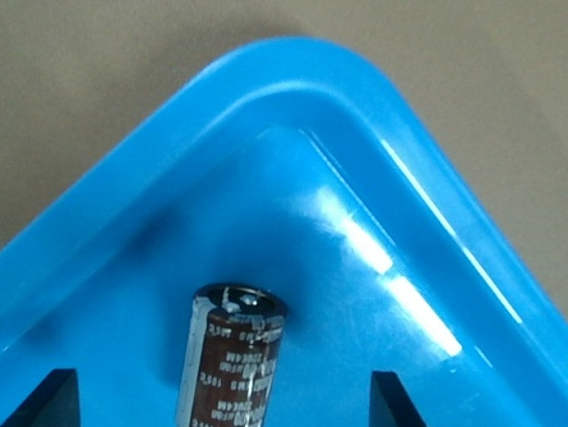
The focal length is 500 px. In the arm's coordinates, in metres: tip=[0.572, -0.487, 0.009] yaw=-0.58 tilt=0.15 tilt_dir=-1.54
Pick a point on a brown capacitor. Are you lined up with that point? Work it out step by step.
Brown capacitor: pixel (232, 373)
Where the gripper would land: (224, 398)
Gap right in the image ≈ 0.002 m
Gap up in the image ≈ 0.018 m
Image right, in the arm's axes = (cos(yaw), sin(yaw)) = (cos(-0.58), sin(-0.58)) = (0.836, -0.548)
Image up, in the arm's axes = (-sin(yaw), cos(yaw)) = (0.548, 0.836)
Move = gap right × image right + gap up × image up = 0.002 × (0.836, -0.548) + 0.018 × (0.548, 0.836) = (0.012, 0.014) m
Target = tip + move = (0.572, -0.487) + (0.012, 0.014) = (0.584, -0.473) m
Length of the move = √(0.012² + 0.014²) = 0.018 m
Lined up (within 0.02 m)? 0.018 < 0.02, so yes
